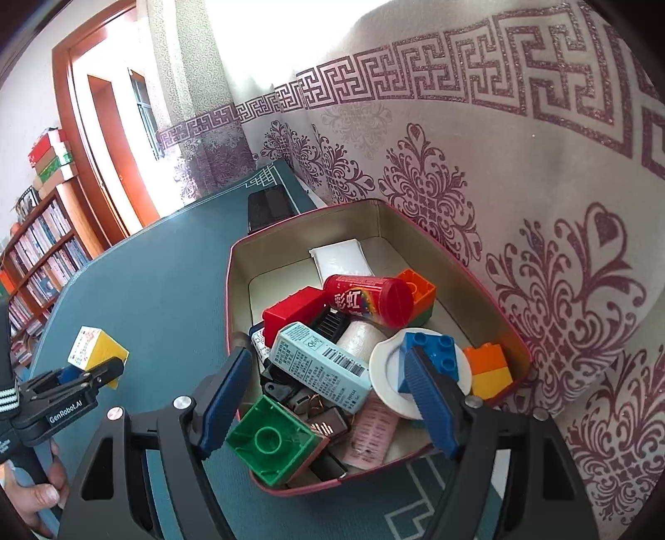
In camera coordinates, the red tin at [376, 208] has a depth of 11.2 inches.
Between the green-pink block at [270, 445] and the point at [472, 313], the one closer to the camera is the green-pink block at [270, 445].
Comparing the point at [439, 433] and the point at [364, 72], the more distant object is the point at [364, 72].
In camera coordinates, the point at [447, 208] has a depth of 7.1 inches.
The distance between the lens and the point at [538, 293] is 3.9 inches.
